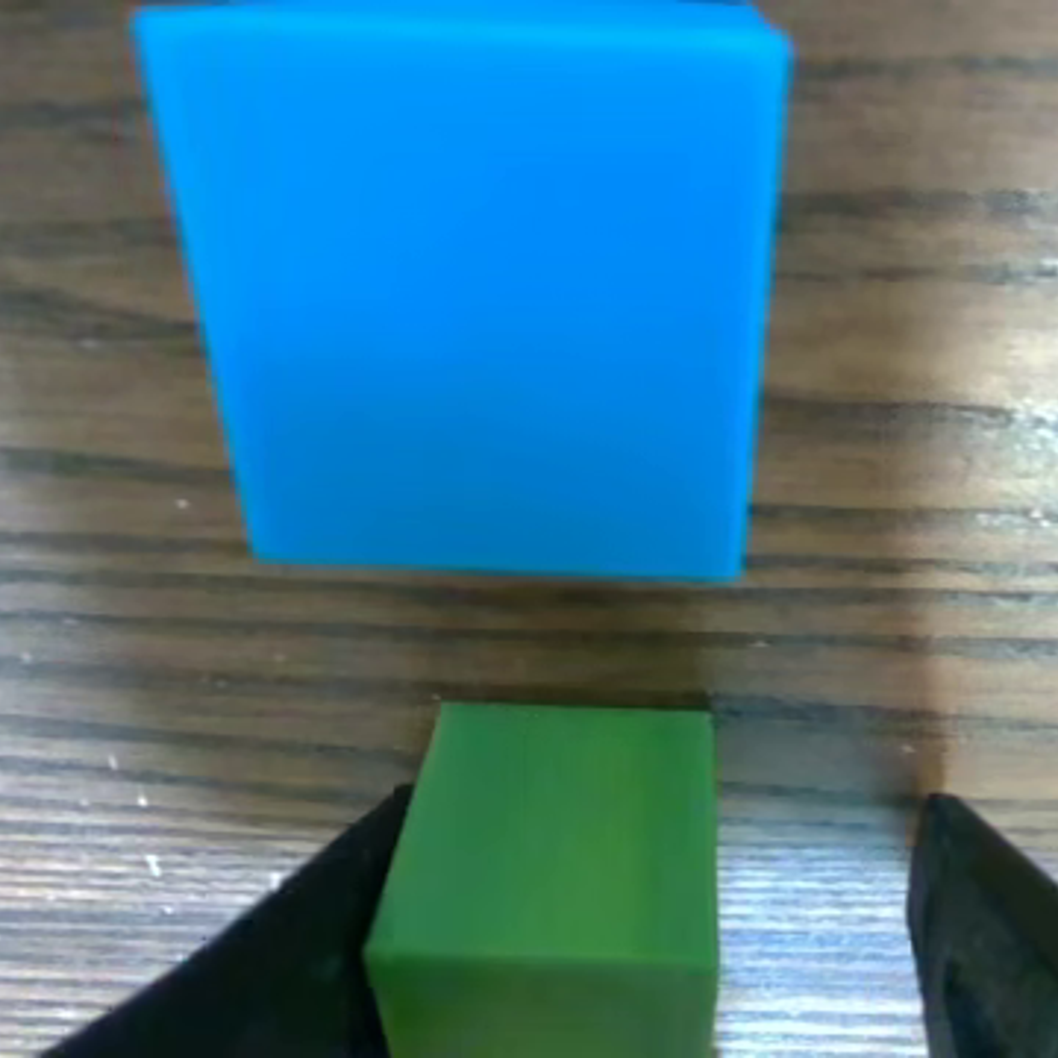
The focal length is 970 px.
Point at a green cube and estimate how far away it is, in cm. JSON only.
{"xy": [545, 865], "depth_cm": 7.5}
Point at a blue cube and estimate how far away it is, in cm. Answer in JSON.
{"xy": [459, 280], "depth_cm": 4.3}
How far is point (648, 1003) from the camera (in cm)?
7.0
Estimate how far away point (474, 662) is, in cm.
8.8
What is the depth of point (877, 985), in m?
0.113
